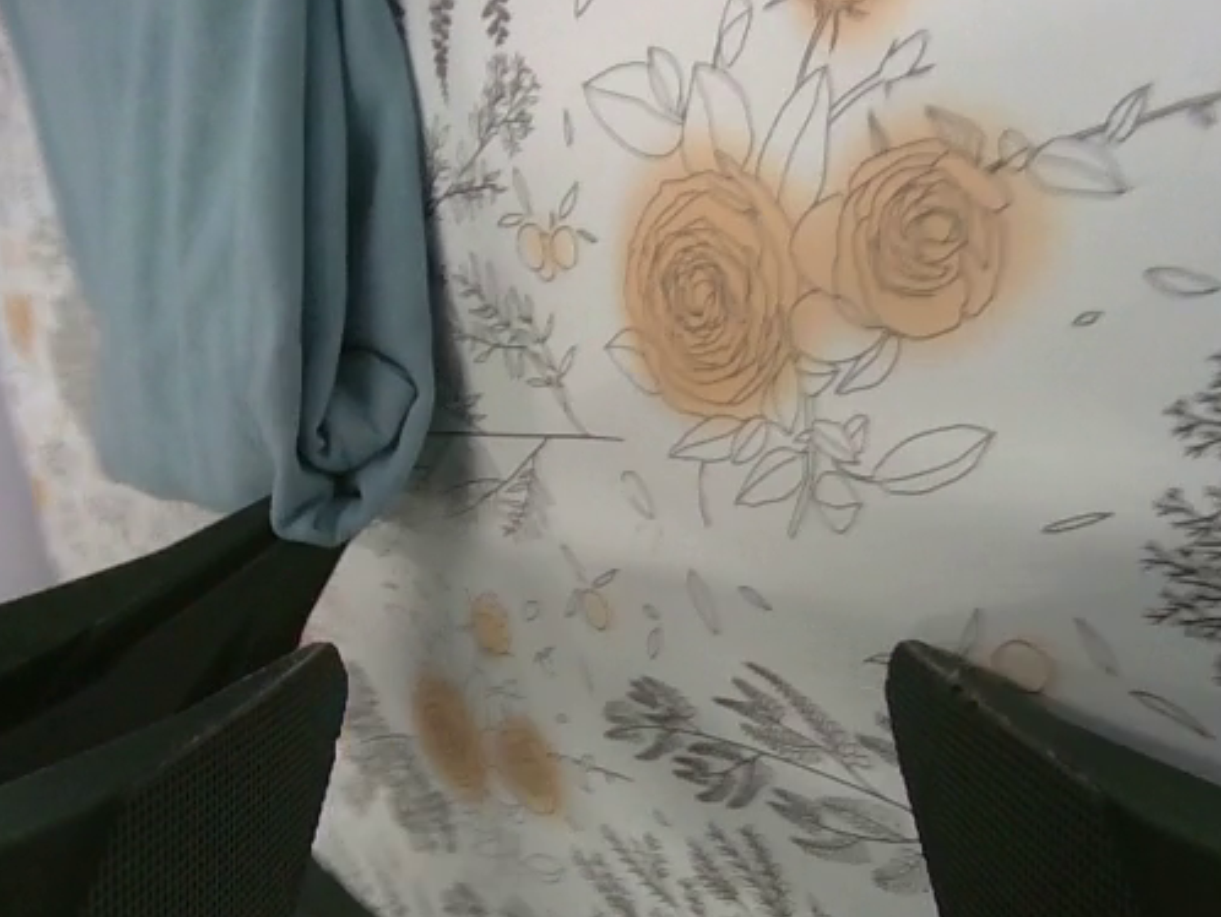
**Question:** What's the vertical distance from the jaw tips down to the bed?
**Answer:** The tips are 0.035 meters up.

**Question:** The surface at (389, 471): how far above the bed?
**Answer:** Its height is 0.020 meters.

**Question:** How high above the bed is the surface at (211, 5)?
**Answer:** Its height is 0.029 meters.

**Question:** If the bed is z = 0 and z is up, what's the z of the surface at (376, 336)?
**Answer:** Its height is 0.016 meters.

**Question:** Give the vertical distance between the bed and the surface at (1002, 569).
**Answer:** Its height is 0.000 meters.

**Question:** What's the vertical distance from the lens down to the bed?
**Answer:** It's 0.120 meters up.

